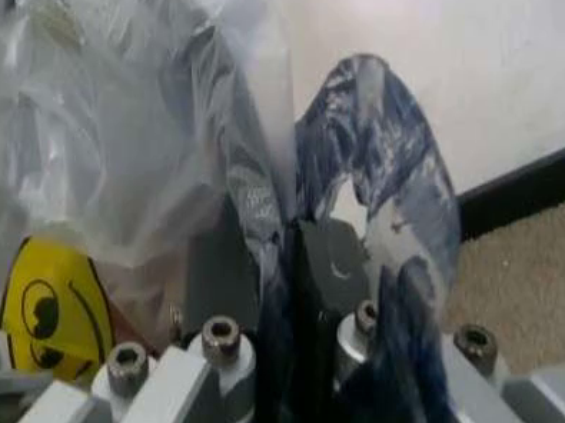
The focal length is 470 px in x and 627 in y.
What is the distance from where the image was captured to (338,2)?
0.46m

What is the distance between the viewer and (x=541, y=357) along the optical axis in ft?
1.57

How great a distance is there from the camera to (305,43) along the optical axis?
0.47m

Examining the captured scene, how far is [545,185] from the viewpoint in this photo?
1.940 ft

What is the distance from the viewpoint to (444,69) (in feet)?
1.68

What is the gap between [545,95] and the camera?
21.79 inches

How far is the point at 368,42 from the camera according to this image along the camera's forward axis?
0.48m

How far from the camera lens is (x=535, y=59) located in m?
0.53

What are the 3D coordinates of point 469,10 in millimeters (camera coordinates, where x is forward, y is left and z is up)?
(493, -183, 150)

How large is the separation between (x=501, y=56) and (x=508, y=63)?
1.1 cm

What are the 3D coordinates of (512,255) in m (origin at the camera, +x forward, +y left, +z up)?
(0.570, -0.257, -0.037)

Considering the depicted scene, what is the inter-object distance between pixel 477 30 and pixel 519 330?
9.12 inches

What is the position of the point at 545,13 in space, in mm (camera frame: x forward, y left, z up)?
(515, -264, 151)

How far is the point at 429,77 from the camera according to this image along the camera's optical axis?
1.678ft

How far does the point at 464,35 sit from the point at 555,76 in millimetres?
121

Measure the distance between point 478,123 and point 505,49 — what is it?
0.205 ft
